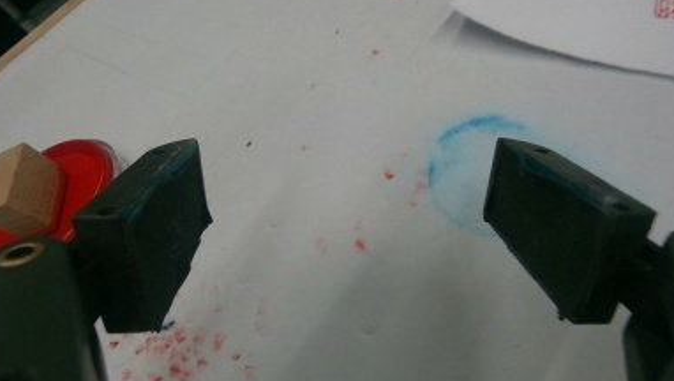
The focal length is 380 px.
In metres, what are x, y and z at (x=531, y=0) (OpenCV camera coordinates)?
(0.086, -0.084, 0.170)

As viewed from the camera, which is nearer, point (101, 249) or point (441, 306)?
point (101, 249)

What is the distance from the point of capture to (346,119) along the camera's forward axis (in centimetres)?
16.7

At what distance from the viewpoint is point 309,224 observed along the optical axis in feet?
0.47

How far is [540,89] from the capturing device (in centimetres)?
14.6

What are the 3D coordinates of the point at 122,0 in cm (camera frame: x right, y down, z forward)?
(-18.0, -16.0, 31.3)

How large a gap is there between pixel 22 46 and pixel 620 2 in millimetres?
494

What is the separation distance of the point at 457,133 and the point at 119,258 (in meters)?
0.12

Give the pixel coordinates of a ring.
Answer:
(468, 173)

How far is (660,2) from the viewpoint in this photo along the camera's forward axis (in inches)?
5.86

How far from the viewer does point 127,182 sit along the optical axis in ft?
0.26

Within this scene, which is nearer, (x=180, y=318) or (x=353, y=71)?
(x=180, y=318)

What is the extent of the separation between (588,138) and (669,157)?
22 mm

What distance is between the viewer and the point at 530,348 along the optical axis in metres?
0.10

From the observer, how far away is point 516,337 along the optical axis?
0.346 feet

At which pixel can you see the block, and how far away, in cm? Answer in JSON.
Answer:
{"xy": [22, 191], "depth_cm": 15.6}

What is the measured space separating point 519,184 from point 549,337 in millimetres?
44

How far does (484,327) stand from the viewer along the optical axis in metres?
0.11
